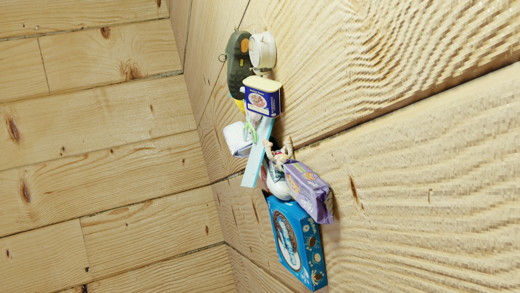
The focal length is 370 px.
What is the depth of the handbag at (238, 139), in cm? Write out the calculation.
Edge pixels: (232, 123), (247, 157)
Real size ≈ 13.4 cm
Size in the image = sqrt((247 - 232)^2 + (157 - 123)^2) = 37 px
Distance = focal length * real size / size in the image = 370 * 13.4 / 37 = 134.0 cm
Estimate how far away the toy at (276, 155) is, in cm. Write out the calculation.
Edge pixels: (263, 140), (283, 171)
Real size ≈ 10.7 cm
Size in the image = sqrt((283 - 263)^2 + (171 - 140)^2) = 37 px
Distance = focal length * real size / size in the image = 370 * 10.7 / 37 = 107.0 cm
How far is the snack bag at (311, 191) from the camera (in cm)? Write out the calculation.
Edge pixels: (283, 164), (333, 217)
Real size ≈ 18.7 cm
Size in the image = sqrt((333 - 283)^2 + (217 - 164)^2) = 73 px
Distance = focal length * real size / size in the image = 370 * 18.7 / 73 = 94.8 cm
